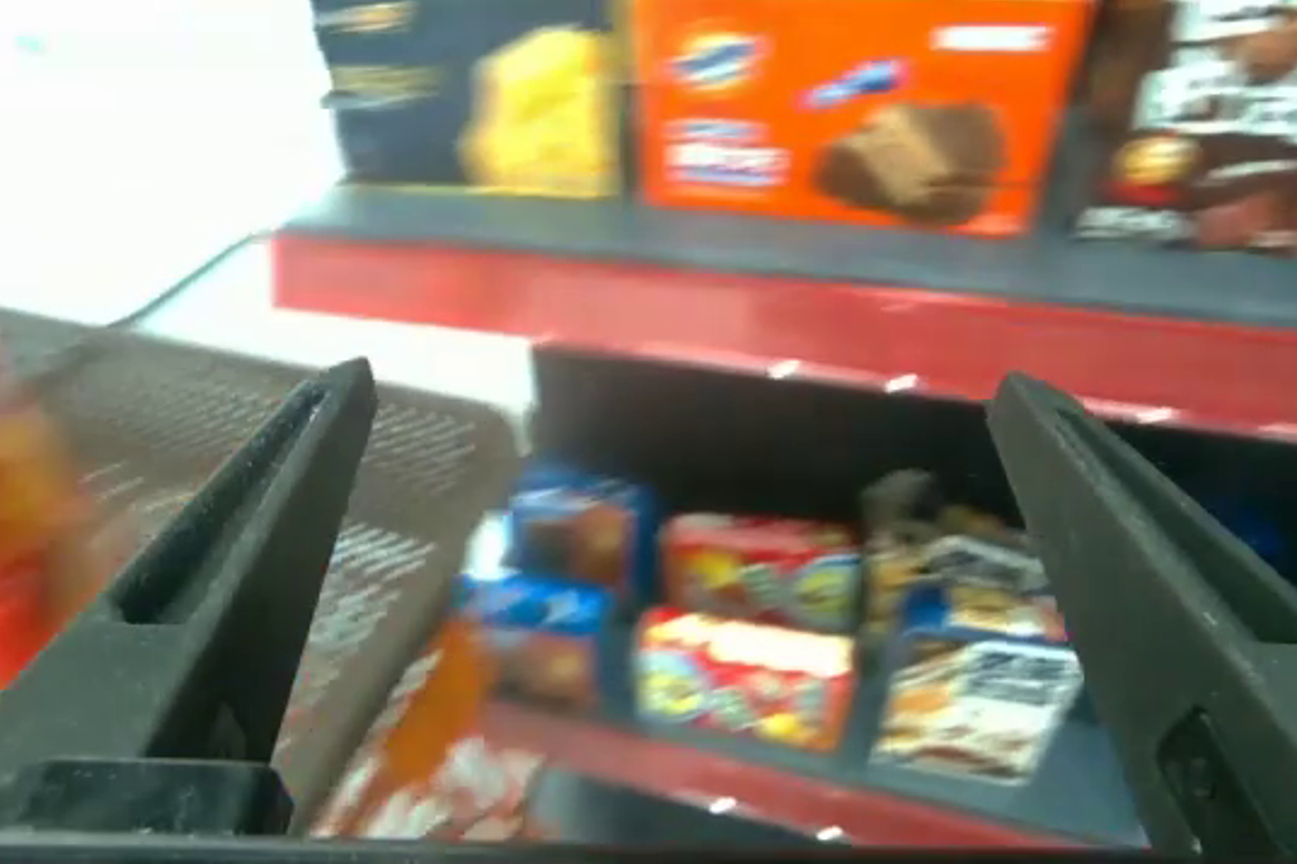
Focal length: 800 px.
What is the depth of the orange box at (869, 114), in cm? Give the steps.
Physical size: about 17.7 cm
Edge pixels: (642, 114), (1058, 114)
Size in the image = 1058 - 642 = 416 px
Distance = focal length * physical size / size in the image = 800 * 17.7 / 416 = 34.0 cm
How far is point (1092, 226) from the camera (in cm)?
34.0
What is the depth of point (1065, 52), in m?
0.311
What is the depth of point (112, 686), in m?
0.071
